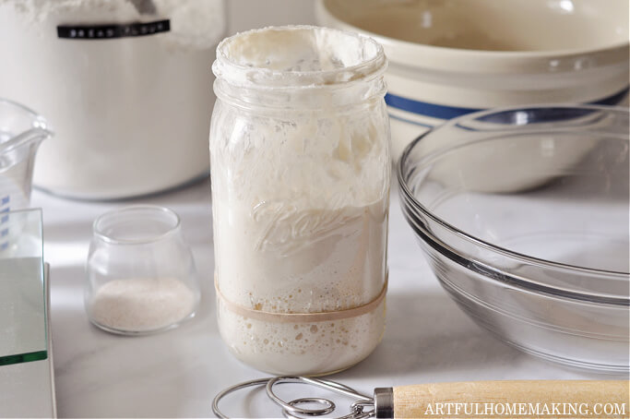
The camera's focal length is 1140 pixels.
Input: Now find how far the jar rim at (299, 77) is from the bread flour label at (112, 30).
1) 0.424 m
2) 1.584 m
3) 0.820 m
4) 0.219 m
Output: 4
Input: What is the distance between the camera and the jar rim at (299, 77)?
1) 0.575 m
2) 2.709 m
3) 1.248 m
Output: 1
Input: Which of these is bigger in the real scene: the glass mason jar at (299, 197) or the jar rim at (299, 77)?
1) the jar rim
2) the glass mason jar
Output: 2
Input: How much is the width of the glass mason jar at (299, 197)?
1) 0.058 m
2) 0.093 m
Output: 2
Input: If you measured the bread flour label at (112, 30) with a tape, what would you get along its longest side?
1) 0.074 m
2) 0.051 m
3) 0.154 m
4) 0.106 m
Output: 1
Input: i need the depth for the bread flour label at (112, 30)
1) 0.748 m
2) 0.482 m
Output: 1
